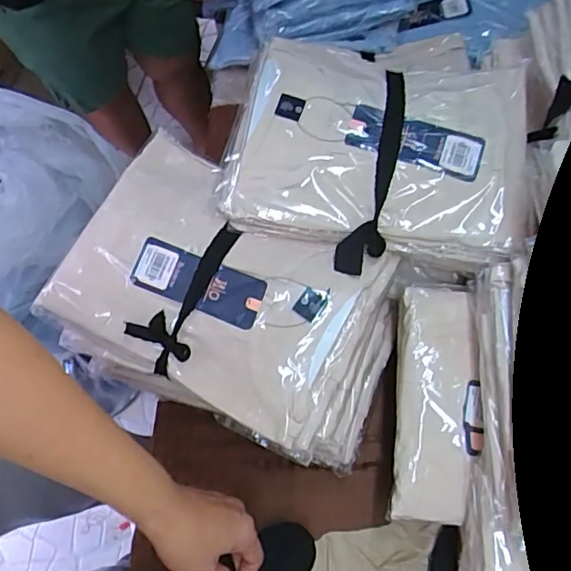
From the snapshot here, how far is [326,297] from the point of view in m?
0.450

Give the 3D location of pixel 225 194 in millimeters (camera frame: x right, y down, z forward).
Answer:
(-55, -84, 479)

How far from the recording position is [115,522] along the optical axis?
44.95 inches

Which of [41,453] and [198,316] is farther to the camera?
[198,316]

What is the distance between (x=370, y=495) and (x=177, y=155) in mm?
410

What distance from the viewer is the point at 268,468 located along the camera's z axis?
56.6cm

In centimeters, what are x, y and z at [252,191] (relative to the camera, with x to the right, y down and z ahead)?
(-3.0, -8.5, 47.0)

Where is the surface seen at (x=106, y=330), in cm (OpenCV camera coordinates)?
(-16.2, 4.1, 47.3)

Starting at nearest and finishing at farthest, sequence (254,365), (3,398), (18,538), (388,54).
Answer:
(3,398)
(254,365)
(388,54)
(18,538)

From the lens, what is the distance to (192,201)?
19.53 inches

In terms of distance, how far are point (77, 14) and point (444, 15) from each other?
1.961 ft

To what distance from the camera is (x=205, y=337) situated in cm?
46.4

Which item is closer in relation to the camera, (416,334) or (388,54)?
(416,334)

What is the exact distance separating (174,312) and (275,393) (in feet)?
0.380

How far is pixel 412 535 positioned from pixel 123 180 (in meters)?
0.462

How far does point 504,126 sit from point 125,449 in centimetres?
43.1

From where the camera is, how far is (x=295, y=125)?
1.580ft

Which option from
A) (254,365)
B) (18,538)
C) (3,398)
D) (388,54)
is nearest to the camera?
(3,398)

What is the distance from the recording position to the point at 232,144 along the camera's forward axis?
514 mm

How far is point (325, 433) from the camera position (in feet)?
1.514

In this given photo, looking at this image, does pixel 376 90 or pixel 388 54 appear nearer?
pixel 376 90

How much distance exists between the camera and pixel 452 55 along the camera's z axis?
69.0cm

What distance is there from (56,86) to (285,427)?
915 mm
